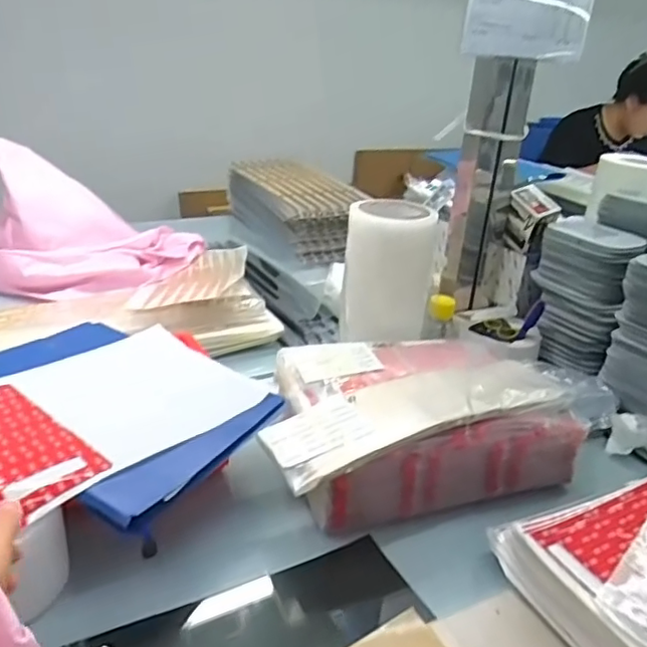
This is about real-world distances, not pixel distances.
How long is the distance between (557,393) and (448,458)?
16.3 cm

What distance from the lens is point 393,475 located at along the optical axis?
595mm

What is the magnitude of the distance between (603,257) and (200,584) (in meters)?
0.663

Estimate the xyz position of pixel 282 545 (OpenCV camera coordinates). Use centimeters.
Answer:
(-4.5, 24.4, 65.2)

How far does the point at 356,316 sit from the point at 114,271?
0.503 metres

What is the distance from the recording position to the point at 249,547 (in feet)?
2.155

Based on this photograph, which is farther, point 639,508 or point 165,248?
point 165,248

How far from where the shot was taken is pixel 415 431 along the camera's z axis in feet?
1.947

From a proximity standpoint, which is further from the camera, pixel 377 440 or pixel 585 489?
pixel 585 489

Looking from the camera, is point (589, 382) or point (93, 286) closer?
point (589, 382)

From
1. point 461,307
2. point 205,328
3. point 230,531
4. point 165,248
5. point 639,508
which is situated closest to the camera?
point 639,508

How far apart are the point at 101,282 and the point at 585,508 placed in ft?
2.885

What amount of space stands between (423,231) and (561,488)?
364 mm

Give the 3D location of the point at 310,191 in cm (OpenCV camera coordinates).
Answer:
(-2.9, -30.2, 135.6)

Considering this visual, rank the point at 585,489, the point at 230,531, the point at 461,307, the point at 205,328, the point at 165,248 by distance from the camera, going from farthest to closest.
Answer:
the point at 165,248
the point at 461,307
the point at 205,328
the point at 585,489
the point at 230,531

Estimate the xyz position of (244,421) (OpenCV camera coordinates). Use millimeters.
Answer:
(-82, 102, 618)

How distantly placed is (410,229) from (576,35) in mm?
390

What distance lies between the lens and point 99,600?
23.91 inches

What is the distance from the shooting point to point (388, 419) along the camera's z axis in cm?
58.9

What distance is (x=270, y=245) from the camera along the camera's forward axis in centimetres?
136.1

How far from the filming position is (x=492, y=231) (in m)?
0.986

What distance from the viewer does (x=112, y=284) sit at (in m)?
1.092

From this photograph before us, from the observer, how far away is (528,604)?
1.730 ft
